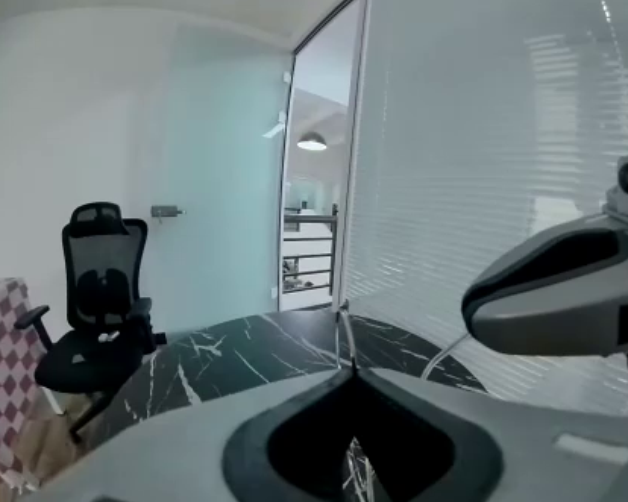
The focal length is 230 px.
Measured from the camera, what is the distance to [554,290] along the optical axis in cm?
5.8

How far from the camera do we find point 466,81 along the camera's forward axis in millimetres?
499

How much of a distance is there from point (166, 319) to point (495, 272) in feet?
6.41

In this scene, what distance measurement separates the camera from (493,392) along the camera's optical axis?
0.45 m

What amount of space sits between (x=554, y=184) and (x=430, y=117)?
1.438 feet

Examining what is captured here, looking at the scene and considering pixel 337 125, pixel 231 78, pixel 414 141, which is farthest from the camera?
pixel 337 125

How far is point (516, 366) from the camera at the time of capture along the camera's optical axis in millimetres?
407

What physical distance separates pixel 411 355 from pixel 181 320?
1.68 m

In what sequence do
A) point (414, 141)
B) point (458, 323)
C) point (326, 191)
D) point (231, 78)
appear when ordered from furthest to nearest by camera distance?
1. point (326, 191)
2. point (231, 78)
3. point (414, 141)
4. point (458, 323)

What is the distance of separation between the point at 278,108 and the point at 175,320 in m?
1.80

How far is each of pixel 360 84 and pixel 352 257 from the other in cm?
79.9

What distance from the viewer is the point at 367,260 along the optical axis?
912 mm

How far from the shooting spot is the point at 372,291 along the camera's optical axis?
898 mm

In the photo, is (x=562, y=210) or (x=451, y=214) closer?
(x=562, y=210)

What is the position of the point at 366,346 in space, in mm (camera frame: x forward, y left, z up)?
(599, -141, -269)

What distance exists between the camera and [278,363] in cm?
52.8

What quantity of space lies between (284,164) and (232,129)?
47.0 cm

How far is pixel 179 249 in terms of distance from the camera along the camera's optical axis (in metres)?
1.55

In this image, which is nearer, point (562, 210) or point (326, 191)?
point (562, 210)

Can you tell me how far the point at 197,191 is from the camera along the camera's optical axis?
1.55 metres

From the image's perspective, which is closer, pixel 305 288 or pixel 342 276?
pixel 342 276

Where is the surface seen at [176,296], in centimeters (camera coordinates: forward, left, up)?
(158.2, 100.6, -31.9)

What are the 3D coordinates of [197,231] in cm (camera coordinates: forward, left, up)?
(159.2, 82.5, 14.2)
